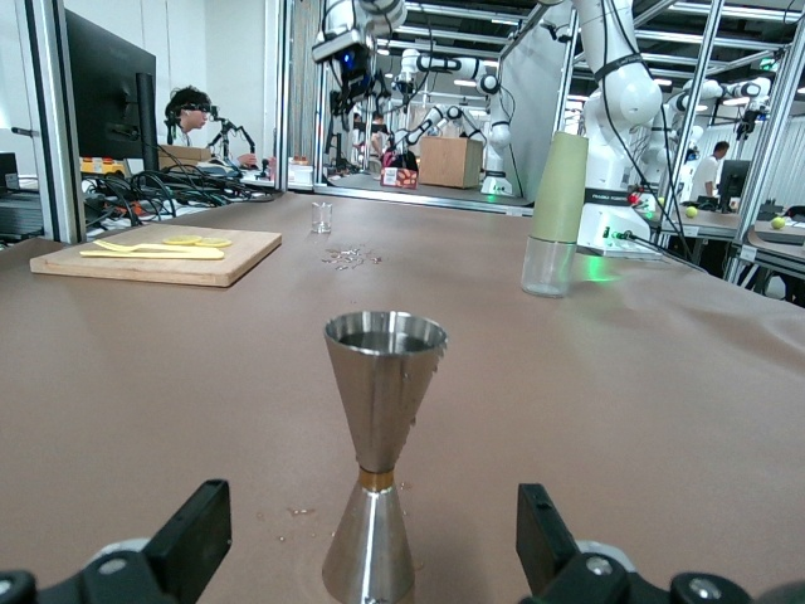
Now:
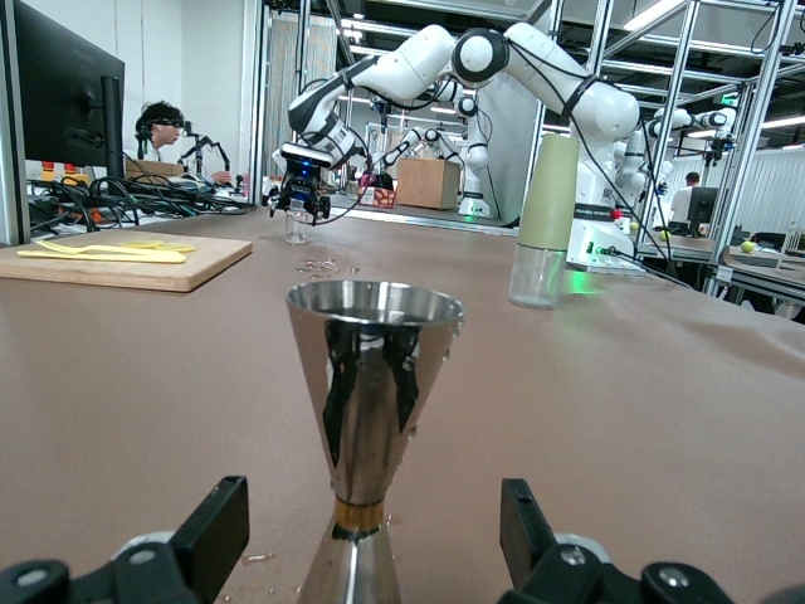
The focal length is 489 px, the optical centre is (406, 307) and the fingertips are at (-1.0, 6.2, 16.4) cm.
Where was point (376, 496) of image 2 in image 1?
[387, 466]
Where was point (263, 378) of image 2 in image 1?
[299, 367]
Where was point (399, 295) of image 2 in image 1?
[403, 321]
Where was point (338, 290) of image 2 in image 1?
[359, 319]
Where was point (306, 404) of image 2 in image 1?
[336, 393]
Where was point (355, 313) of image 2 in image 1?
[371, 339]
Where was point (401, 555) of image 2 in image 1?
[411, 512]
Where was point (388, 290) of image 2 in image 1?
[395, 318]
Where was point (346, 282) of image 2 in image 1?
[365, 313]
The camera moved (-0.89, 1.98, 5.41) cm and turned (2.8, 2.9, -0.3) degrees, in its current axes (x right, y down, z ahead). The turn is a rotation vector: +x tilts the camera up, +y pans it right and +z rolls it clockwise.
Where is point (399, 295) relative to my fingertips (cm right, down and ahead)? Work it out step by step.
Same point in image 1: (403, 321)
Lens distortion: small
Corrected for the turn = (403, 321) rotated by (-2.8, -2.9, 0.3) degrees = (378, 345)
Shift in y = 345 - 295 = 50 px
Pixels from centre = 345 - 307 = 38 px
Depth = (focal length * move down - pixels from centre * move ahead) / shift = (489 * 1.98 - 38 * 5.41) / 50 = (968.22 - 205.58) / 50 = 762.64 / 50 = 15.3 cm
Right of the camera = (x - centre x) * depth / focal length = (399 - 406) * 15.3 / 489 = -0.2 cm
Down from the camera = (y - centre y) * depth / focal length = (295 - 307) * 15.3 / 489 = -0.4 cm
Offset = (right, down, depth) - fingertips = (-0.2, -0.4, 15.3) - (-1.0, 6.2, 16.4) = (0.8, -6.6, -1.1) cm
Between the fingers? no
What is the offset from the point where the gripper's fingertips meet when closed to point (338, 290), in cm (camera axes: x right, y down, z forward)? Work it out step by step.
Same point in image 1: (359, 319)
Lens distortion: small
Corrected for the turn = (359, 319) rotated by (-2.8, -2.9, 0.3) degrees = (334, 343)
Shift in y = 343 - 290 = 53 px
Pixels from centre = 343 - 307 = 36 px
Depth = (focal length * move down - pixels from centre * move ahead) / shift = (489 * 1.98 - 36 * 5.41) / 53 = (968.22 - 194.76) / 53 = 773.46 / 53 = 14.6 cm
Right of the camera = (x - centre x) * depth / focal length = (338 - 406) * 14.6 / 489 = -2.0 cm
Down from the camera = (y - centre y) * depth / focal length = (290 - 307) * 14.6 / 489 = -0.5 cm
Offset = (right, down, depth) - fingertips = (-2.0, -0.5, 14.6) - (-1.0, 6.2, 16.4) = (-1.0, -6.7, -1.8) cm
Between the fingers? no
